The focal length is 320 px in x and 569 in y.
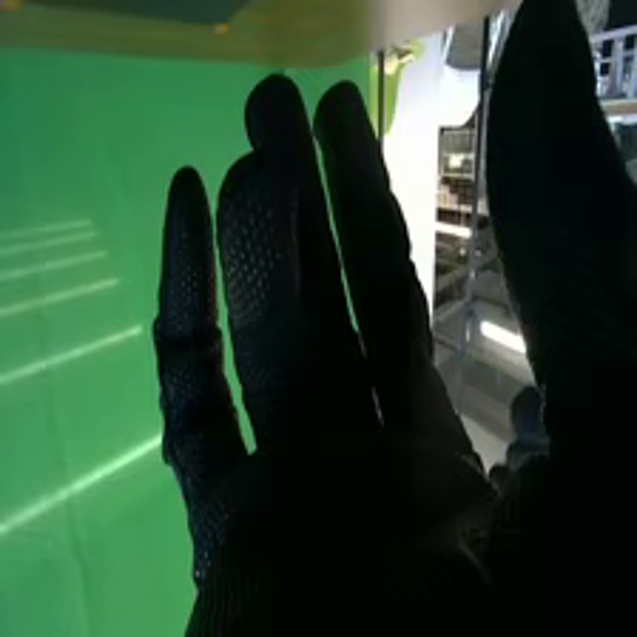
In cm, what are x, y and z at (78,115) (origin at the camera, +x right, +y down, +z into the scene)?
(-49.3, -22.8, 64.4)

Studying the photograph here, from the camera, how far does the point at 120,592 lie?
79.7 cm

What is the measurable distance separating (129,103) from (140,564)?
632 millimetres

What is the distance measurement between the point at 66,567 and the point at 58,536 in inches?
1.98

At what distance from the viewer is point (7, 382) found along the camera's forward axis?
0.623m

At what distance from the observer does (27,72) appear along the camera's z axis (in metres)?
0.594

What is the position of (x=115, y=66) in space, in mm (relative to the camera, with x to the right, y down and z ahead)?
(-436, -296, 672)

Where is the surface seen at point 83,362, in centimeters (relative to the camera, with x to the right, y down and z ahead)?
(-51.8, 5.7, 69.3)

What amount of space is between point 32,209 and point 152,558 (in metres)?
0.531

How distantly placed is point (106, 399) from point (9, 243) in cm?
24.4

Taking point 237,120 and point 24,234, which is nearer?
point 24,234

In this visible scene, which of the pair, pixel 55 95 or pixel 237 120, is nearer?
pixel 55 95

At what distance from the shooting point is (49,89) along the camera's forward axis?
0.614 m

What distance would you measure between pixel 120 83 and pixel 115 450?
46.7cm

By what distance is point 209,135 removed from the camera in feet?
2.642

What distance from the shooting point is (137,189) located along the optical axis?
2.362 ft

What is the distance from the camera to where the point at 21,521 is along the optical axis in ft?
2.188

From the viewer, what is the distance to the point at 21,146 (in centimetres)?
59.8

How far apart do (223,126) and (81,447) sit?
1.765ft

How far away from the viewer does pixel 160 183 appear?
747 mm
